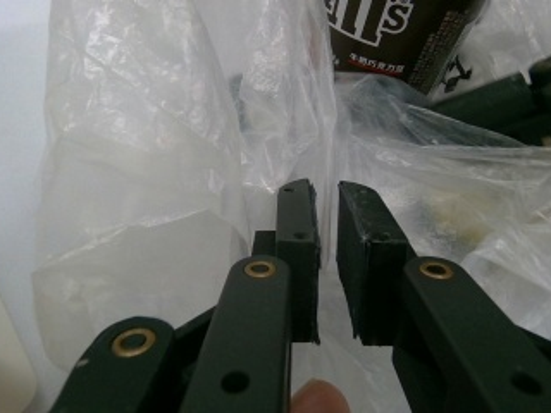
Operator: Kindly provide the distance between pixel (484, 133) and pixel (477, 181). Report lengths in millimeters. Roughly is fine.
Robot: 21 millimeters
Operator: How far does pixel (80, 61) lie from the point of view of this shot?
A) 107 millimeters B) 354 millimeters C) 159 millimeters D) 237 millimeters
Robot: C
Operator: How far back is pixel (517, 152) relative to pixel (181, 372), as seen by the camera?
A) 93 millimeters B) 51 millimeters
Robot: A
Operator: Less than 70 millimeters from the camera: is that where pixel (484, 133) is?
A) Yes B) No
Robot: B
Operator: what depth is pixel (477, 181) at
A) 155 millimeters B) 80 millimeters
Robot: A
Operator: Of pixel (376, 288) and pixel (493, 184), is the latter farther from the camera?
A) Yes B) No
Robot: A
